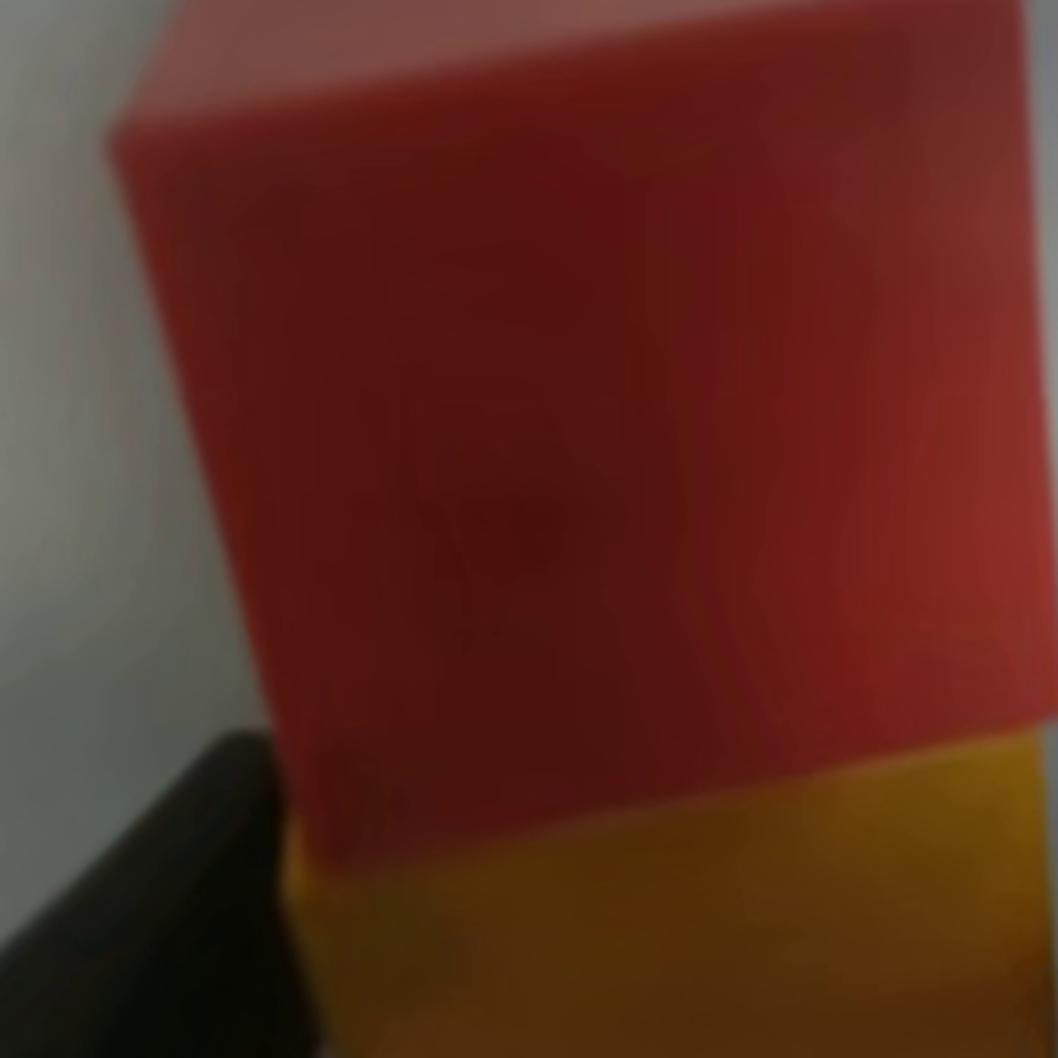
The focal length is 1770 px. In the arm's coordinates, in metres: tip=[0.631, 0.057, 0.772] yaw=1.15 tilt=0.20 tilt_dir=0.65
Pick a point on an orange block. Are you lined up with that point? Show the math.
Orange block: at (670, 897)
Where the gripper would land: (688, 817)
Error right in the picture ~ -0.004 m
Error up in the picture ~ 0.006 m (as if seen from straight overhead; perspective puts the point's pixel below the landing spot)
Picture right, in the arm's axes = (cos(yaw), sin(yaw)) = (cos(1.15), sin(1.15)) = (0.408, 0.913)
Picture up, in the arm's axes = (-sin(yaw), cos(yaw)) = (-0.913, 0.408)
Move = error right * picture right + error up * picture up = -0.004 * (0.408, 0.913) + 0.006 * (-0.913, 0.408) = (-0.007, -0.001) m
Goal = tip + move = (0.631, 0.057) + (-0.007, -0.001) = (0.624, 0.056) m
Distance to move = sqrt((-0.007)**2 + (-0.001)**2) = 0.007 m
Lined up (within 0.02 m)? 0.007 < 0.02, so yes
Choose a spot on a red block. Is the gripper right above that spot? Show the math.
Red block: at (599, 355)
Where the gripper would land: (688, 817)
Error right in the picture ~ -0.007 m
Error up in the picture ~ 0.043 m
Picture right, in the arm's axes = (cos(yaw), sin(yaw)) = (cos(1.15), sin(1.15)) = (0.408, 0.913)
Picture up, in the arm's axes = (-sin(yaw), cos(yaw)) = (-0.913, 0.408)
Move = error right * picture right + error up * picture up = -0.007 * (0.408, 0.913) + 0.043 * (-0.913, 0.408) = (-0.042, 0.011) m
Goal = tip + move = (0.631, 0.057) + (-0.042, 0.011) = (0.589, 0.068) m
Distance to move = sqrt((-0.042)**2 + 0.011**2) = 0.043 m
Lined up (within 0.02 m)? 0.043 >= 0.02, so no
